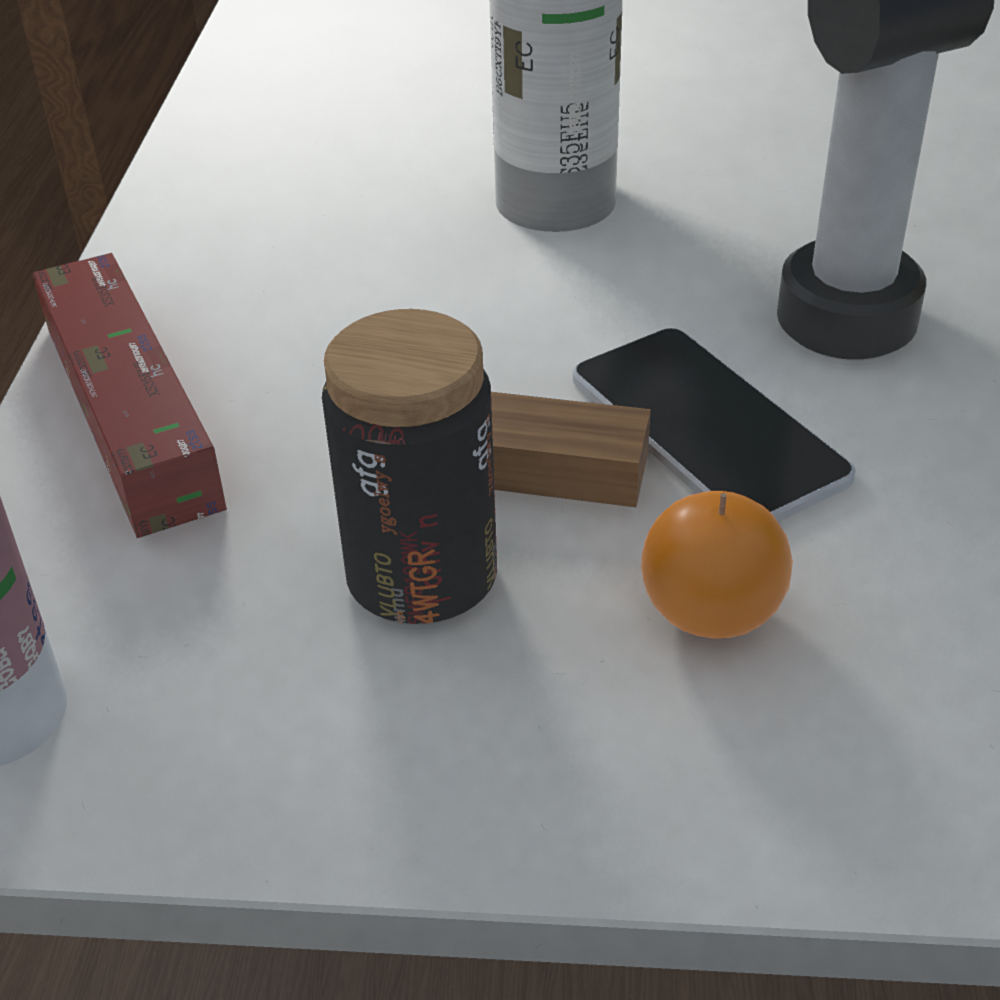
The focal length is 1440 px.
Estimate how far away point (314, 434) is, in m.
0.737
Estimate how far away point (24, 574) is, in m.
0.558
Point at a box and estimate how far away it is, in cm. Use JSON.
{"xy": [130, 396], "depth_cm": 69.8}
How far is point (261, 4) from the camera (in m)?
1.146
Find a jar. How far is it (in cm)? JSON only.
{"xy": [412, 464], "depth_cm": 56.7}
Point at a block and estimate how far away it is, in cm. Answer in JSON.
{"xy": [569, 448], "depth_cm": 68.0}
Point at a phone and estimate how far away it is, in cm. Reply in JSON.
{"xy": [715, 424], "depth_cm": 72.2}
